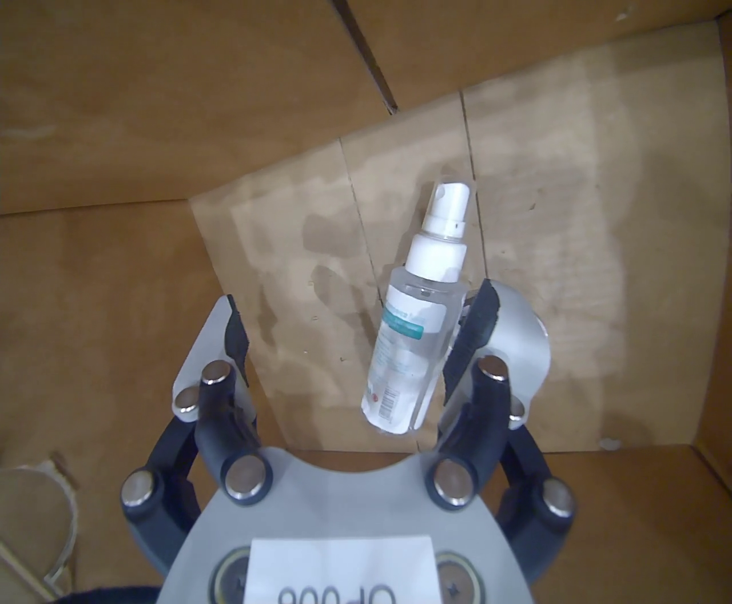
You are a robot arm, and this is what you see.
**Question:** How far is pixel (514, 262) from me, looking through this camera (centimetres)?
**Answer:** Approximately 13.9 cm

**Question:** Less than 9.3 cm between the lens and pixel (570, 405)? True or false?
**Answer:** False

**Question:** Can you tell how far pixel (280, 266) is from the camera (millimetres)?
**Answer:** Approximately 180 mm

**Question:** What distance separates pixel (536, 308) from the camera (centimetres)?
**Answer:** Approximately 14.3 cm

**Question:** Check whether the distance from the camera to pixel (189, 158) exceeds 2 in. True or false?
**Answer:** True

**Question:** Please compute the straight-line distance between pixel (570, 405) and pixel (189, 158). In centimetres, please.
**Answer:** Approximately 24.1 cm

